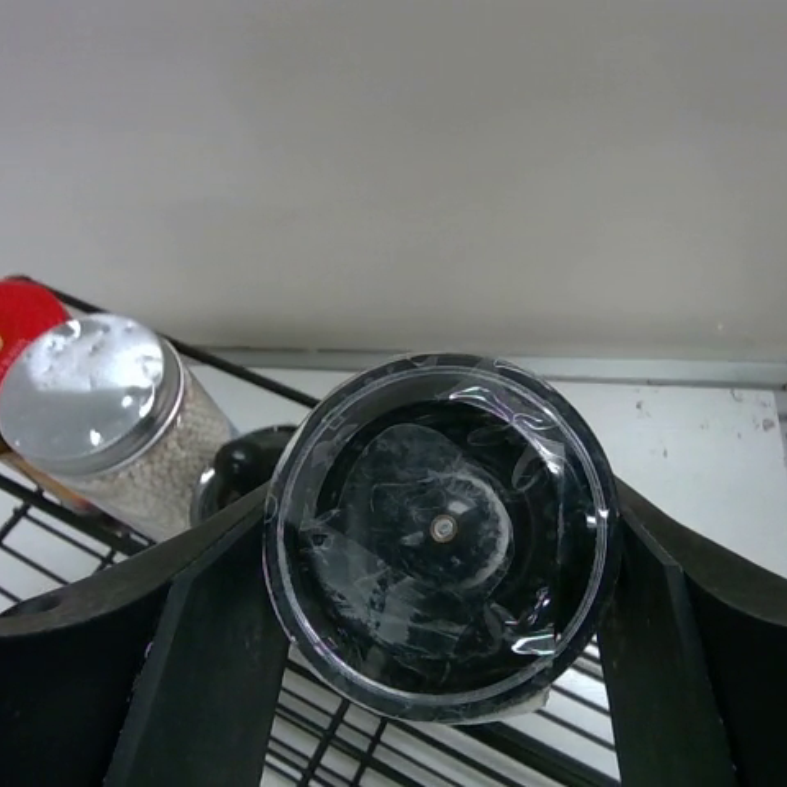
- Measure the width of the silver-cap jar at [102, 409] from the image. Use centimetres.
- 7.1 cm
